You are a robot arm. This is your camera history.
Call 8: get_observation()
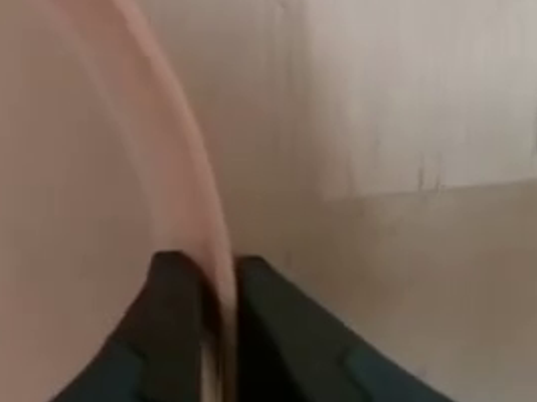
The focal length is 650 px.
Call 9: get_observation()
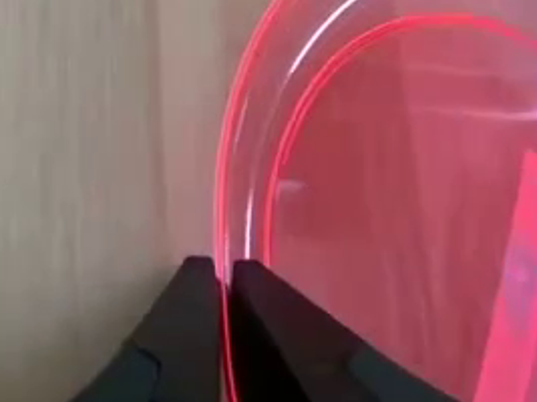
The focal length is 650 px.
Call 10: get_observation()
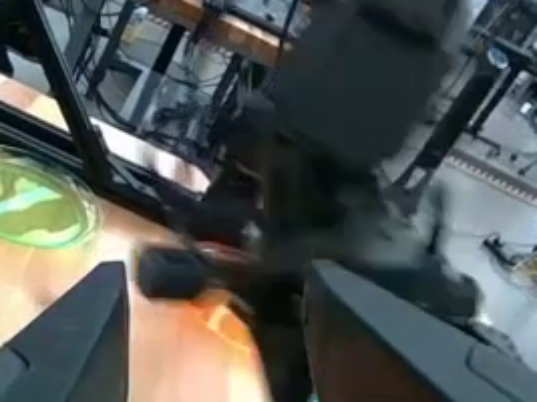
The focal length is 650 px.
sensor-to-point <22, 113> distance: 68.5 cm
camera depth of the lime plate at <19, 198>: 57.9 cm
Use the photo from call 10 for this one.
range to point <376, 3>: 26.0 cm
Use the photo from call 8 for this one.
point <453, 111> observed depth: 10.8 cm
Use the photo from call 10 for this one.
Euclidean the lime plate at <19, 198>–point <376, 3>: 42.6 cm
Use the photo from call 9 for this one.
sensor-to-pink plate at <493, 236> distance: 15.5 cm
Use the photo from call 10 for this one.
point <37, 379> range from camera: 6.4 cm
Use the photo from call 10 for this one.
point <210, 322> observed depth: 57.6 cm
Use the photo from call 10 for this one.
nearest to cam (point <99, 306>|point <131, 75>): point <99, 306>
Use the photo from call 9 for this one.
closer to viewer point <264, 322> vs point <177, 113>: point <264, 322>
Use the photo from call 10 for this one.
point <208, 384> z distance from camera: 50.8 cm
